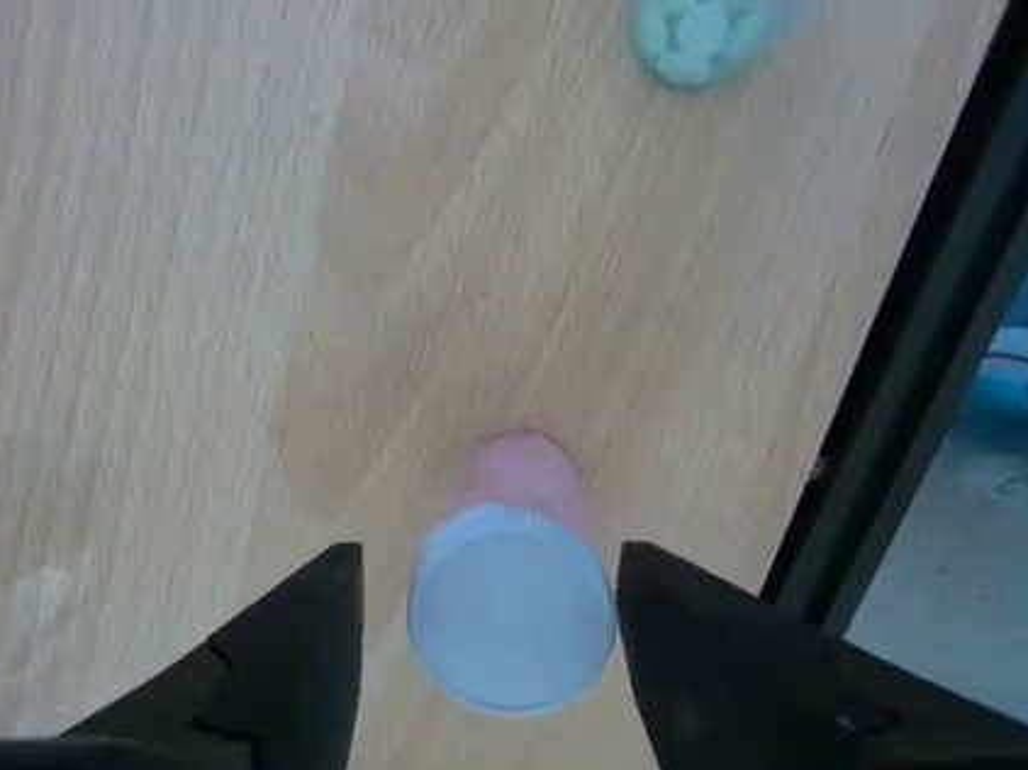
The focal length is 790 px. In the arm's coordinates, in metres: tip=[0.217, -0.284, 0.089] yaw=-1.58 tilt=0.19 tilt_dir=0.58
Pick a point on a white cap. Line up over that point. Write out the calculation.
White cap: at (512, 620)
Spot straight below the gripper: (487, 583)
Offset right in the image ~ 0.003 m
Offset up in the image ~ -0.001 m
Image right, in the arm's axes = (cos(yaw), sin(yaw)) = (cos(-1.58), sin(-1.58)) = (-0.009, -1.000)
Image up, in the arm's axes = (-sin(yaw), cos(yaw)) = (1.000, -0.009)
Move = offset right * image right + offset up * image up = 0.003 * (-0.009, -1.000) + (-0.001) * (1.000, -0.009) = (-0.001, -0.003) m
Goal = tip + move = (0.217, -0.284) + (-0.001, -0.003) = (0.216, -0.287) m
Distance to move = sqrt((-0.001)**2 + (-0.003)**2) = 0.003 m
Lined up before moving (within 0.02 m)? 0.003 < 0.02, so yes
